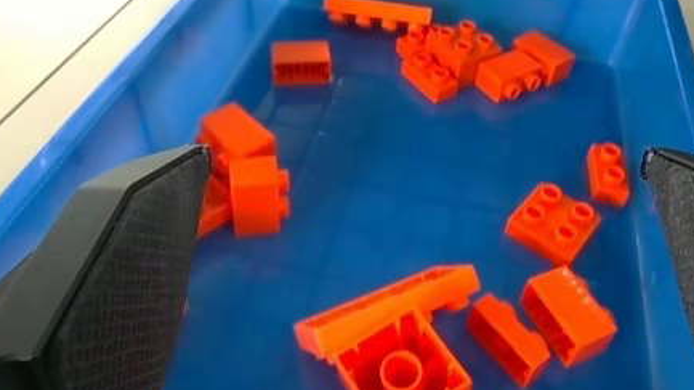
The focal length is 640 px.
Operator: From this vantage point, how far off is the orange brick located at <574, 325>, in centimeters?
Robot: 21.5cm.
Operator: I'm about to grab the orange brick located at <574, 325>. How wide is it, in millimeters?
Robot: 22mm.
